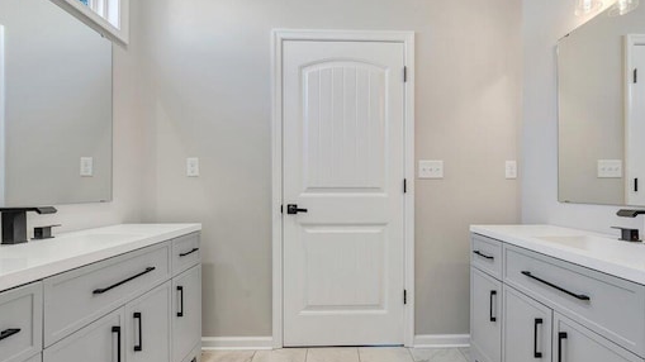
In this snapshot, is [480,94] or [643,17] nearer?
[643,17]

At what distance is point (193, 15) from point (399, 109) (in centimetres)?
150

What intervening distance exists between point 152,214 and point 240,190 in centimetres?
59

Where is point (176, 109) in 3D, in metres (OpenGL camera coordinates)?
(-0.95, 0.47, -2.43)

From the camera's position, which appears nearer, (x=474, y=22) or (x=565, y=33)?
(x=565, y=33)

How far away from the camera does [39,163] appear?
5.39 feet

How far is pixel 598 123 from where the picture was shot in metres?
1.69

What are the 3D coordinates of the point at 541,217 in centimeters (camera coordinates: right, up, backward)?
(138, -23, -214)

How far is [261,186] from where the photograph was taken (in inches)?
94.3

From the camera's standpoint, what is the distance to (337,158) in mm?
2371

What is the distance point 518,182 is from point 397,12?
1.43 m

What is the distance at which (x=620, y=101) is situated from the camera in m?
1.56

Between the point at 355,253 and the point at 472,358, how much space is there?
95 centimetres

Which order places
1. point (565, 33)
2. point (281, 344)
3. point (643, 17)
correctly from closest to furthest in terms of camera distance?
point (643, 17) → point (565, 33) → point (281, 344)

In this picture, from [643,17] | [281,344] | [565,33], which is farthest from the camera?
[281,344]

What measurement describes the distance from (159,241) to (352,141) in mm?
1292

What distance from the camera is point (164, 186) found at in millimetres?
2420

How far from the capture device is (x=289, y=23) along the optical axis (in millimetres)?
2419

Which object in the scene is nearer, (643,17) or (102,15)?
(643,17)

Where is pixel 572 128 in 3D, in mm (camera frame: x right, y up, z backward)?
(1385, 290, -1898)

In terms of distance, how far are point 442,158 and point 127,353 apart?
204 centimetres

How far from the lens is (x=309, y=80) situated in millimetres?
2390

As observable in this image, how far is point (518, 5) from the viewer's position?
7.89 feet
